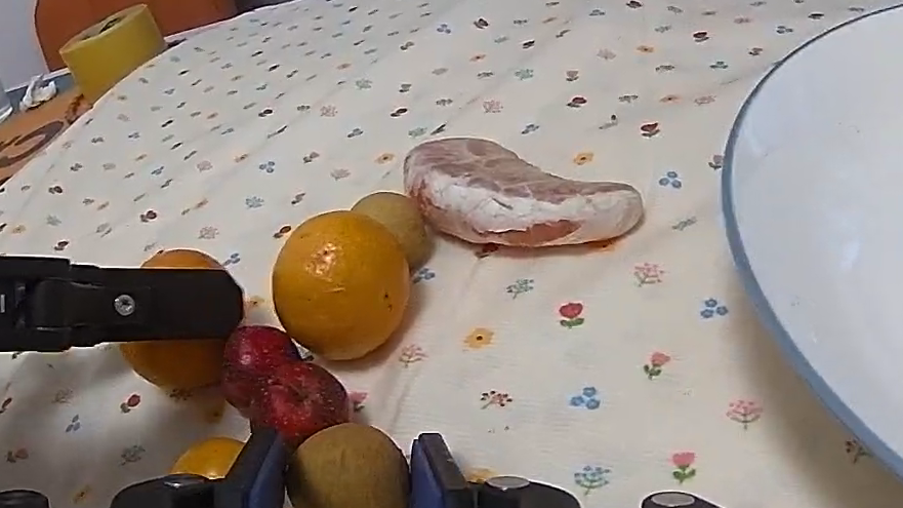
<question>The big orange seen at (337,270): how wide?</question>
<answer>About 4 centimeters.</answer>
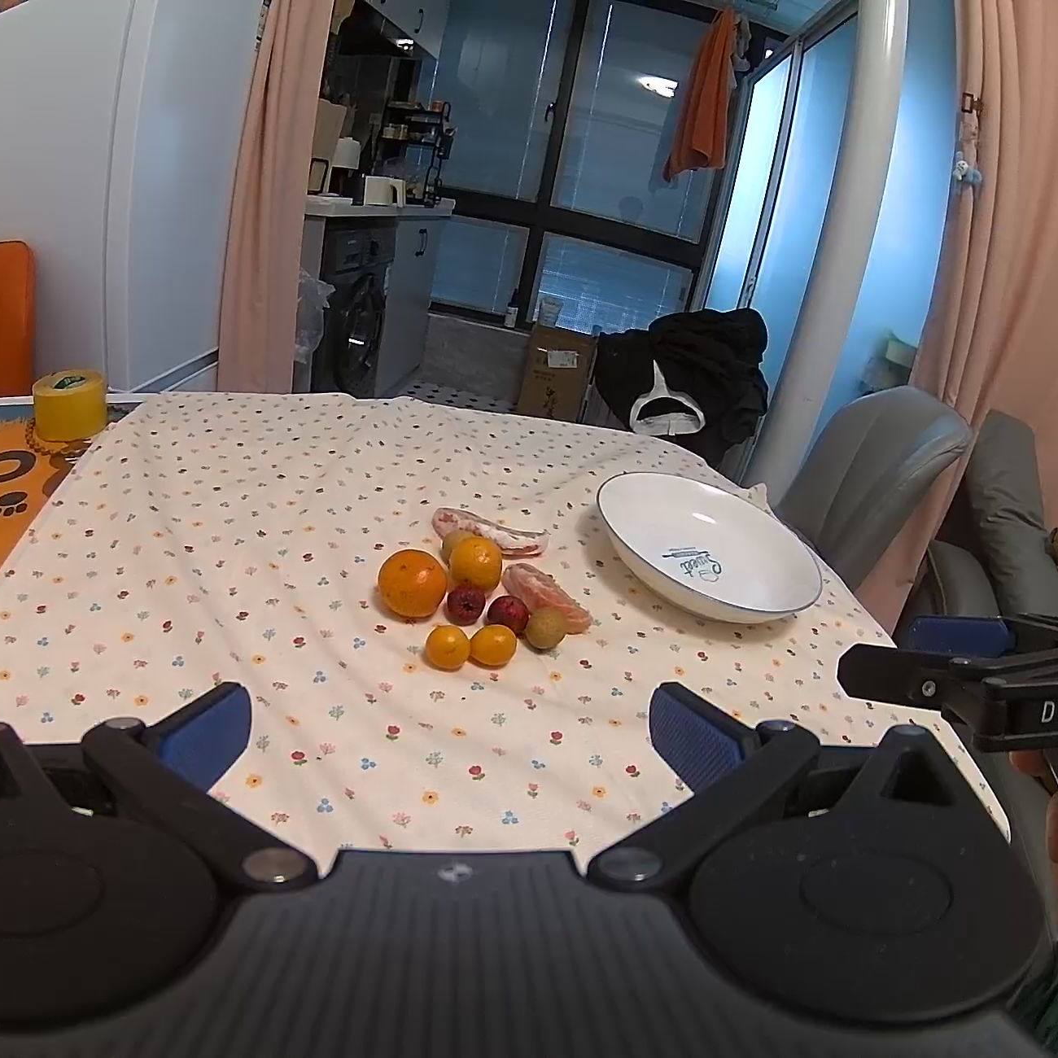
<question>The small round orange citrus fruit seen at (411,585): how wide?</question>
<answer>About 4 centimeters.</answer>
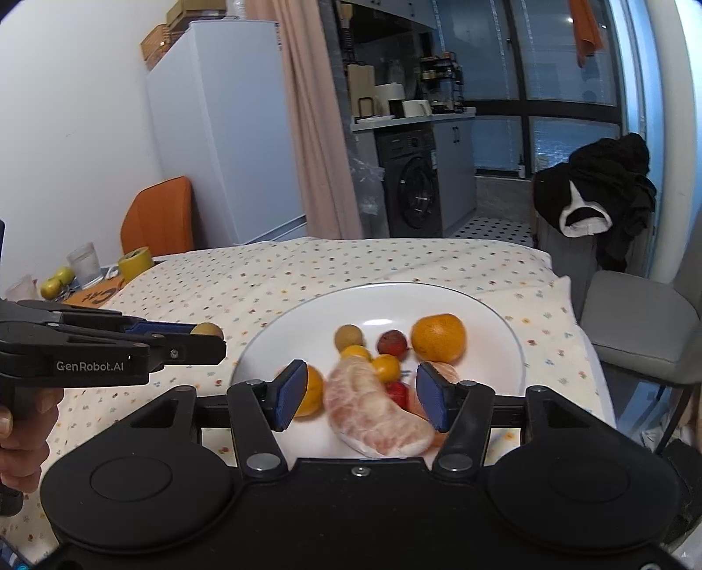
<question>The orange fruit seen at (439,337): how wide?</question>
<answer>About 4 centimeters.</answer>
